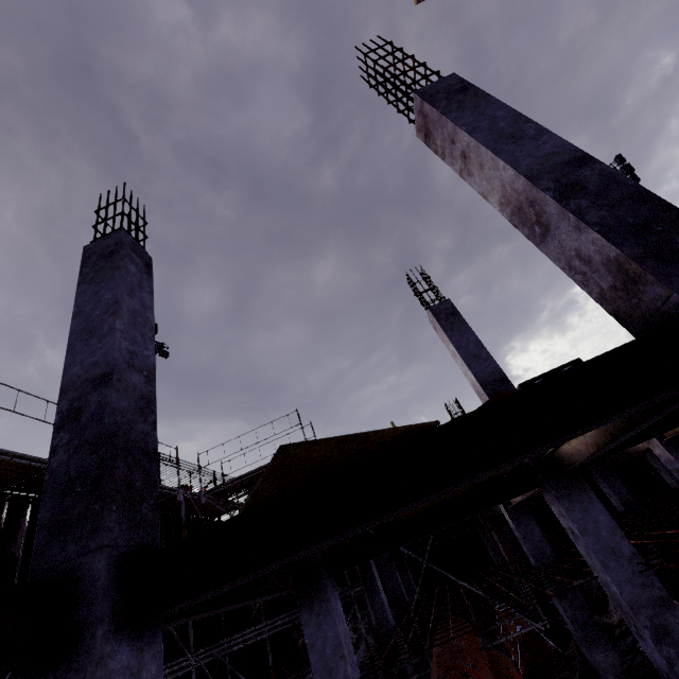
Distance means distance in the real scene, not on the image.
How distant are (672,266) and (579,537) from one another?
17.6ft

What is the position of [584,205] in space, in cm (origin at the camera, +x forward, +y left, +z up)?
(290, -209, 115)

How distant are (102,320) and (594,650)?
1273cm

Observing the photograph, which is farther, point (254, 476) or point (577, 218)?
point (254, 476)

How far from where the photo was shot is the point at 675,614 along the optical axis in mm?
4941

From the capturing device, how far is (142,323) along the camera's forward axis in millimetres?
4180

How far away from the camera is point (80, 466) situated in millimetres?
2850

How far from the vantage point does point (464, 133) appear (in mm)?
3883

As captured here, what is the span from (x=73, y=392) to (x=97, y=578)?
1763mm

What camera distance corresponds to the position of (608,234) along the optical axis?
2693 millimetres

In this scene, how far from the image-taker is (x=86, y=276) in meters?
4.32

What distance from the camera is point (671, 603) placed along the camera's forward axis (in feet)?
16.4

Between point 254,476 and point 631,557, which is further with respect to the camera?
point 254,476

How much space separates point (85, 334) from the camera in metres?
3.72

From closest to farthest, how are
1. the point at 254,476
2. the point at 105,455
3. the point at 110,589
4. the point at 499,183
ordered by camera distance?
1. the point at 110,589
2. the point at 105,455
3. the point at 499,183
4. the point at 254,476

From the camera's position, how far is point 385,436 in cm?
219

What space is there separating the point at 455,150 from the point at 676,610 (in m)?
7.24

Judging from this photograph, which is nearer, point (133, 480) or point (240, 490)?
point (133, 480)

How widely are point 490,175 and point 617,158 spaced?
26.3m

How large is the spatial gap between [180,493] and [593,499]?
10.3 metres

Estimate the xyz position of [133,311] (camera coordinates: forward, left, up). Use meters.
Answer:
(4.09, 2.49, 0.34)

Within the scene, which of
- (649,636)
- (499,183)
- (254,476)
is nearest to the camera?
(499,183)

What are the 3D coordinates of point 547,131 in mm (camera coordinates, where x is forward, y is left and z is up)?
(3502, -2150, 2150)
